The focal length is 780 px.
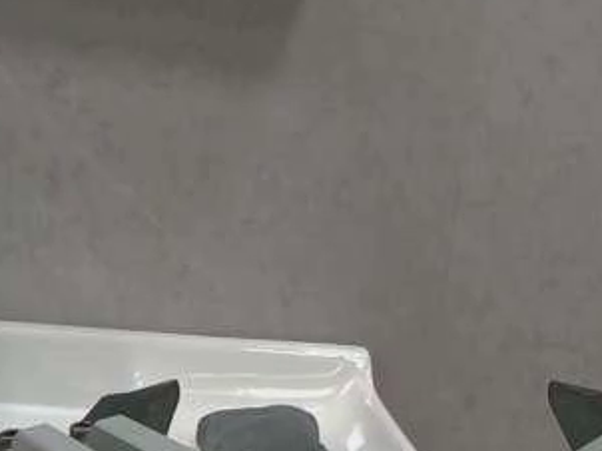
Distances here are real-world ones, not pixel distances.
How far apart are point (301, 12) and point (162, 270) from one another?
10.73 inches

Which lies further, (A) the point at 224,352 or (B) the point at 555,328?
(B) the point at 555,328

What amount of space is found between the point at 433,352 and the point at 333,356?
11.2 cm

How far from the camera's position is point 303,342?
763mm

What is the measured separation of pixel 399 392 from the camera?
786 mm

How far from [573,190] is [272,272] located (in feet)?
1.046

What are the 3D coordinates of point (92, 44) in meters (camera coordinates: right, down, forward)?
(-0.185, -0.161, 0.699)

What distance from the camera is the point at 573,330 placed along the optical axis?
808mm

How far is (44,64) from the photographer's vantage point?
695mm

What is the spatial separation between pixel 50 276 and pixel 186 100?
20.2cm

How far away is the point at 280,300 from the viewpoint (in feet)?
2.478

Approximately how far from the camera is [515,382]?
805 millimetres

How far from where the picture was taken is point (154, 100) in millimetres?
714

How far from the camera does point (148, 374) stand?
71.0cm

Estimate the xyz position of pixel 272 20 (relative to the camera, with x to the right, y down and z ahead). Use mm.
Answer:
(-26, -189, 722)

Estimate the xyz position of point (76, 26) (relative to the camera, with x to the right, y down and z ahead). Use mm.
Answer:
(-198, -176, 695)

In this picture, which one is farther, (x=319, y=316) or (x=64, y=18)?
(x=319, y=316)

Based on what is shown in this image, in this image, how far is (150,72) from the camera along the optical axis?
71.0 cm

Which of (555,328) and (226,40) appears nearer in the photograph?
(226,40)

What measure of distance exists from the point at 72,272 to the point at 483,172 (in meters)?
0.405

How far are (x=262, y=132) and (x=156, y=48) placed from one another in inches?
4.78
